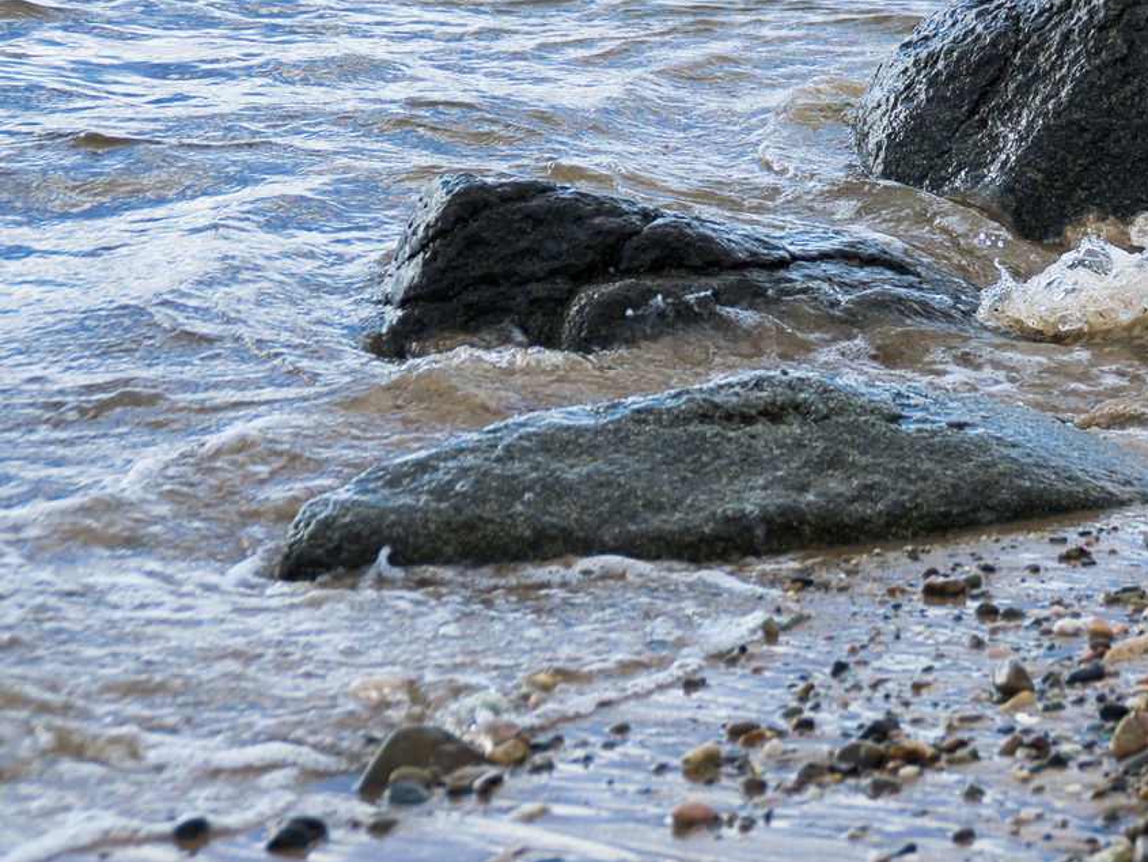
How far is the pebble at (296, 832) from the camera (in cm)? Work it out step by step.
Edges: (272, 852), (322, 819)
True size ~ 8.6 cm
Apparent size = sqrt((322 - 272)**2 + (852 - 819)**2) = 60 px
Focal length ~ 2910 px
Depth = focal length * true size / apparent size = 2910 * 8.6 / 60 = 417.1 cm
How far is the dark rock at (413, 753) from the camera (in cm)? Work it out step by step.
Edges: (357, 791), (481, 750)
True size ~ 20.5 cm
Apparent size = sqrt((481 - 357)**2 + (791 - 750)**2) = 131 px
Depth = focal length * true size / apparent size = 2910 * 20.5 / 131 = 455.4 cm
